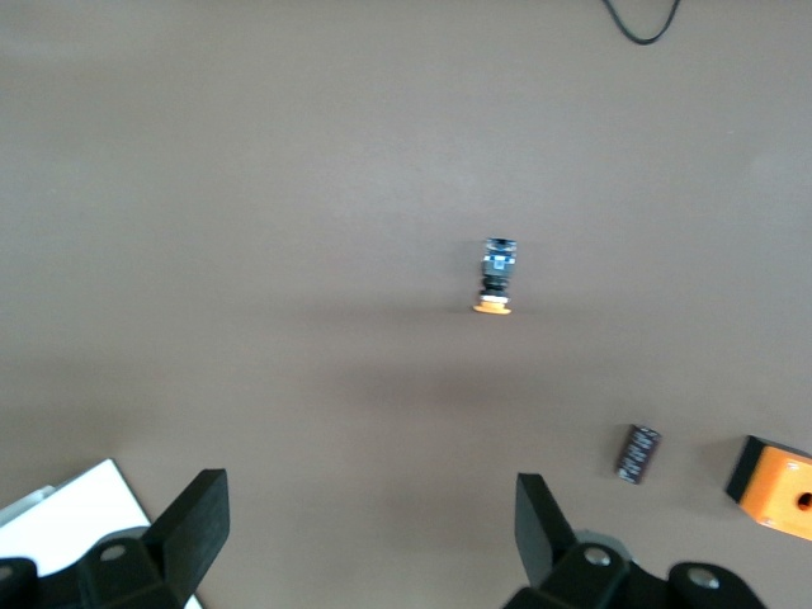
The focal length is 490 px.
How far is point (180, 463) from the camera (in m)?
0.611
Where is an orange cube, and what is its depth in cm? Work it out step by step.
Pixel: (778, 485)
Endpoints: (764, 526), (790, 448)
Apparent size = sqrt((790 - 764)**2 + (526 - 448)**2) = 82 px
True size ~ 8.7 cm
Distance = focal length * true size / apparent size = 490 * 8.7 / 82 = 52.0 cm
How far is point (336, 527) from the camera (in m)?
0.609
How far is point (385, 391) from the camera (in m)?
0.581
